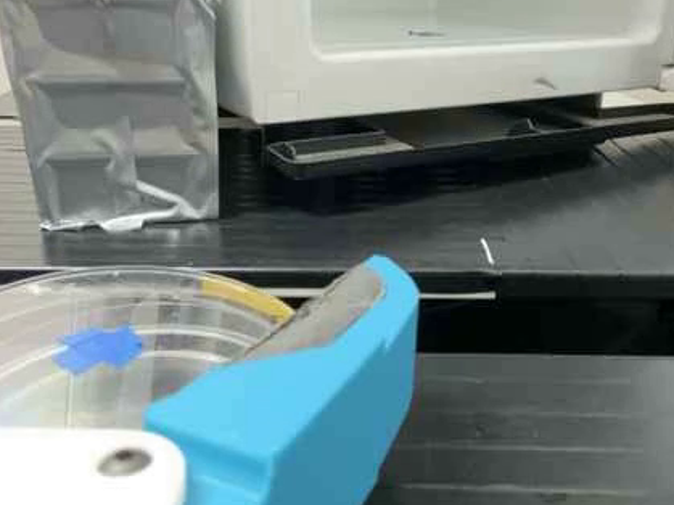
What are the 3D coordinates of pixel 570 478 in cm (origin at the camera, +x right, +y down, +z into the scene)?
(5.8, 5.6, 17.8)

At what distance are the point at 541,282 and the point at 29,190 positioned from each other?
0.931 ft

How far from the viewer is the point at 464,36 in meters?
0.47

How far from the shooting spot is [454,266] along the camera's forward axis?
0.988 feet

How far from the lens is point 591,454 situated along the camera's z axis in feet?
0.61

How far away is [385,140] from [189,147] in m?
0.13

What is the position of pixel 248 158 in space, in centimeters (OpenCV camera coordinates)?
(-5.8, -6.2, 45.7)

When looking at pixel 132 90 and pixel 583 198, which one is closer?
pixel 132 90

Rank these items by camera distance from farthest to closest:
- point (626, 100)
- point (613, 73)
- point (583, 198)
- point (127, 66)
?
point (626, 100) → point (613, 73) → point (583, 198) → point (127, 66)

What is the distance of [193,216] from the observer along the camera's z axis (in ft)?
1.16

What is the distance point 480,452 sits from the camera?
18.6 centimetres

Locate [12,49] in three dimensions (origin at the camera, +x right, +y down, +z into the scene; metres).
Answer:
(-0.144, -0.091, 0.313)

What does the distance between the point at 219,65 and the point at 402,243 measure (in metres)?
0.15

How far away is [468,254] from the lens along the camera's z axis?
12.24 inches

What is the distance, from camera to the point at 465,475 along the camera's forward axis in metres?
0.18

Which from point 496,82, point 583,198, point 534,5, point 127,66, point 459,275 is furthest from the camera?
point 534,5

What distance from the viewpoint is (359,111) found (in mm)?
391

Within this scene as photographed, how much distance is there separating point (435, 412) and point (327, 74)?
226 mm

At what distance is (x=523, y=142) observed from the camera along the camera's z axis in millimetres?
403

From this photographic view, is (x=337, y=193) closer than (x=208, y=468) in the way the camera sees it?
No

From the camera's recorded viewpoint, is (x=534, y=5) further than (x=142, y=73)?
Yes

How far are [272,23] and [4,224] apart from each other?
0.550ft

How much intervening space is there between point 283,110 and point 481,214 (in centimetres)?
11.8
